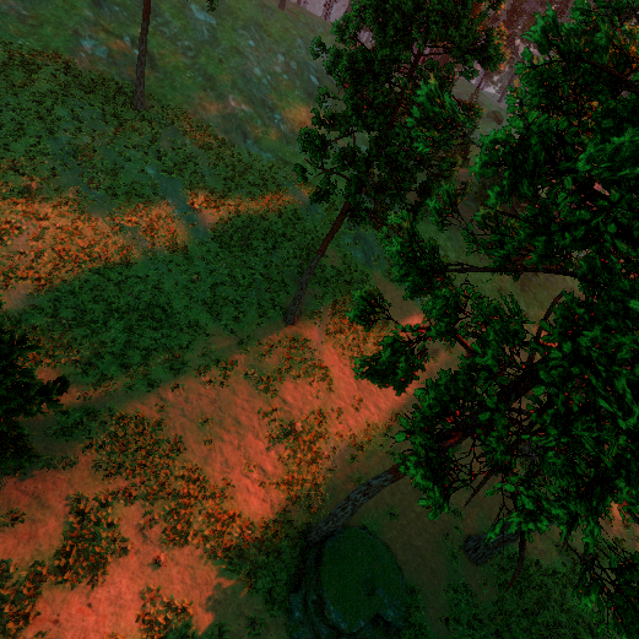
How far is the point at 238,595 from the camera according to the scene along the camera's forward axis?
17514 millimetres

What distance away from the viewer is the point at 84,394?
68.6ft

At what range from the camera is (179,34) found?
3737 cm

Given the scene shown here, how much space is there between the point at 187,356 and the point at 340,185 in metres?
24.0

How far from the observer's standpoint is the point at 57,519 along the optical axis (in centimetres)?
1682

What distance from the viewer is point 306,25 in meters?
50.9

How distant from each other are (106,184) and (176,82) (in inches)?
555

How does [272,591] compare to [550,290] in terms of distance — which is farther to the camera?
[550,290]

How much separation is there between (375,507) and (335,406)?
624 cm

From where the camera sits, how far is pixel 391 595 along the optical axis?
18986mm

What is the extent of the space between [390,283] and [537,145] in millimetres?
30401

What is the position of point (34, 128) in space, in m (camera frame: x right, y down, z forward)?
(-18.20, -12.38, 26.30)

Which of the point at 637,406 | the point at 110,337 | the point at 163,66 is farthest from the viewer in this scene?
the point at 163,66

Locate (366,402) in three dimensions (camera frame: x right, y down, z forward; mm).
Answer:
(3249, 5594, 26519)

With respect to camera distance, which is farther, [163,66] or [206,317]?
[163,66]

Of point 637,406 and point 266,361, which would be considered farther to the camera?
point 266,361

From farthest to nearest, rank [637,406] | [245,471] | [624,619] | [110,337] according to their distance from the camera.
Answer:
[110,337], [245,471], [624,619], [637,406]

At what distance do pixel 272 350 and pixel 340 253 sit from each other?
12.7 meters

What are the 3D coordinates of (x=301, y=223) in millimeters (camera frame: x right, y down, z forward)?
(-1462, -8316, 33875)

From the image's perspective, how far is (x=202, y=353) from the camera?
24722 mm

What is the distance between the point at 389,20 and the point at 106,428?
21908 mm

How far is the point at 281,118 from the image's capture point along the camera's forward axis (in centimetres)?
3996

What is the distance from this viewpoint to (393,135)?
16.0m
